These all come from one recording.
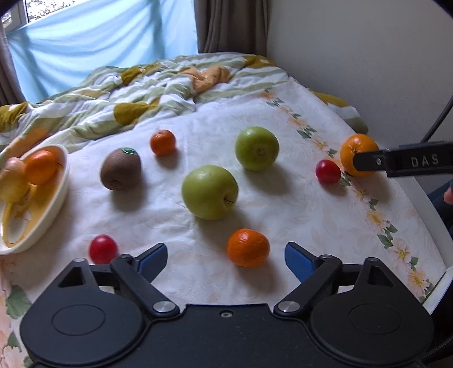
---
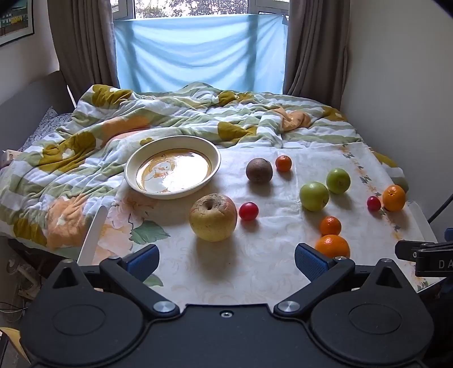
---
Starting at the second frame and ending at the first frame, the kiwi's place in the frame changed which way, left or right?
Left
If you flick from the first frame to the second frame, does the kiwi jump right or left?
Right
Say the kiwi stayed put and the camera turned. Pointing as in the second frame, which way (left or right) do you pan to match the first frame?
Right
